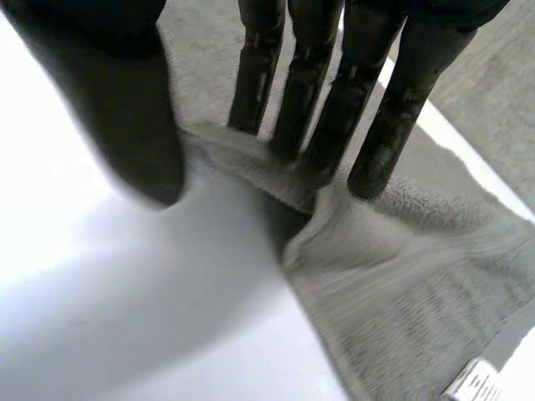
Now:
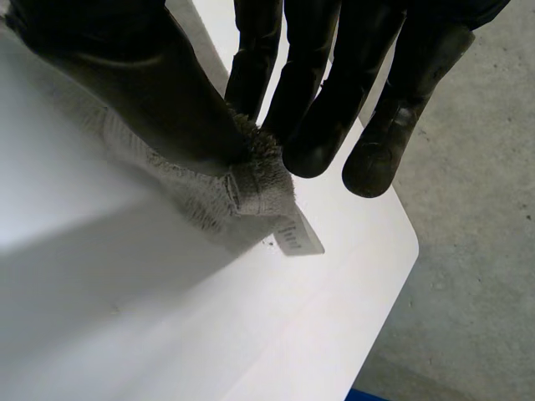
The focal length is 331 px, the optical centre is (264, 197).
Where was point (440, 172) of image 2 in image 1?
out of view
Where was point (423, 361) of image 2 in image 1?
out of view
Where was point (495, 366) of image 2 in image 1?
out of view
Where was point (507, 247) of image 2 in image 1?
out of view
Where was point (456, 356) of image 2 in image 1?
out of view
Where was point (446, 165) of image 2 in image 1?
out of view
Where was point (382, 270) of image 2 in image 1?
out of view
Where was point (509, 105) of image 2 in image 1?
out of view
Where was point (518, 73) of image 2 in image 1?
out of view
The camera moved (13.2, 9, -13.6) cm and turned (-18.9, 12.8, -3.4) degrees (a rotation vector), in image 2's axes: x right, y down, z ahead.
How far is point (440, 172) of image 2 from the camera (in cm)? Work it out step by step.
Match in image 1: out of view, so can't triangulate
Depth by eye ≈ 68.8 cm
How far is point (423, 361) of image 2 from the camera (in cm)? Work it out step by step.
Match in image 1: out of view, so can't triangulate
Depth by eye ≈ 85.9 cm
